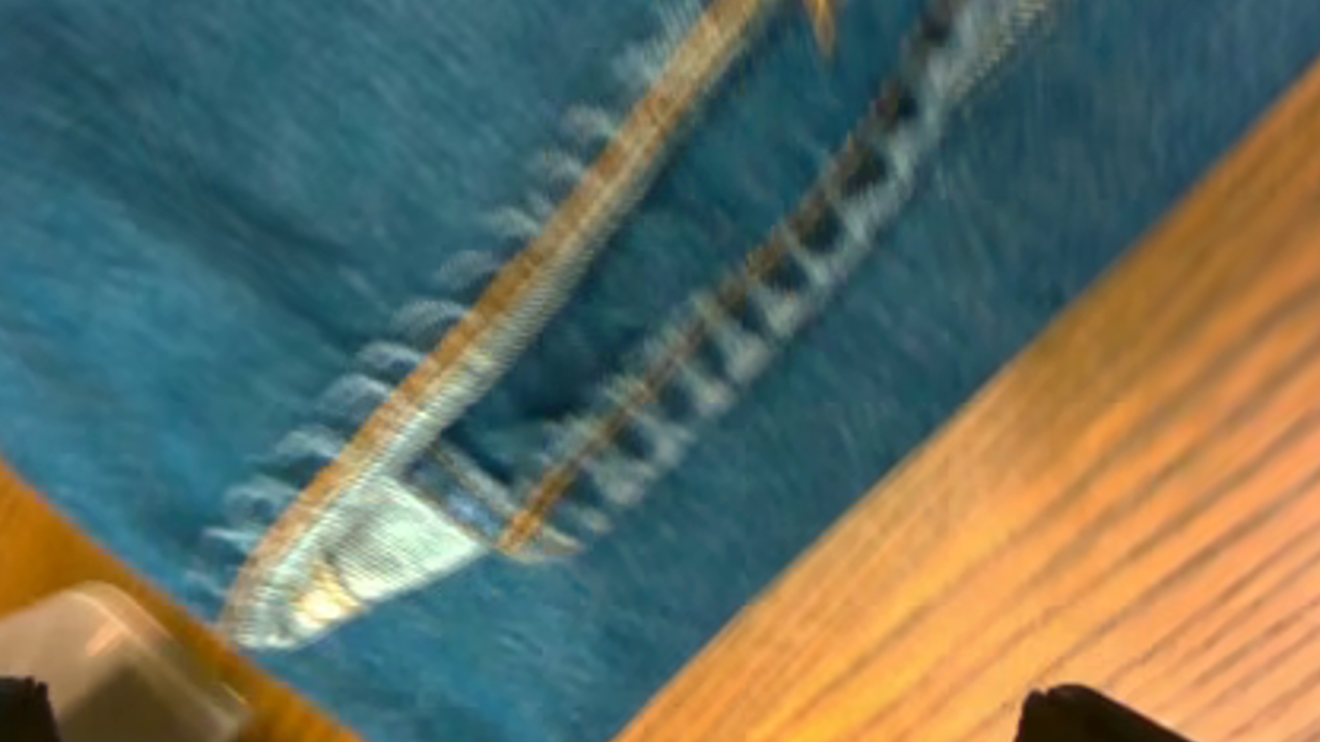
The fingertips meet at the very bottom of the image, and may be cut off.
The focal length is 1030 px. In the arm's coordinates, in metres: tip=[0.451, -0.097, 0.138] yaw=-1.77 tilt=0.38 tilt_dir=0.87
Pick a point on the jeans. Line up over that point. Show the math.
Jeans: pixel (490, 160)
Spot straight below the gripper: (718, 427)
Error right in the picture: about -0.042 m
Error up in the picture: about 0.046 m
Picture right, in the arm's axes = (cos(yaw), sin(yaw)) = (cos(-1.77), sin(-1.77)) = (-0.198, -0.980)
Picture up, in the arm's axes = (-sin(yaw), cos(yaw)) = (0.980, -0.198)
Move = error right * picture right + error up * picture up = -0.042 * (-0.198, -0.980) + 0.046 * (0.980, -0.198) = (0.053, 0.032) m
Goal = tip + move = (0.451, -0.097) + (0.053, 0.032) = (0.504, -0.065) m
Distance to move = sqrt(0.053^2 + 0.032^2) = 0.062 m
Already lined up (within 0.02 m)? 0.062 >= 0.02, so no
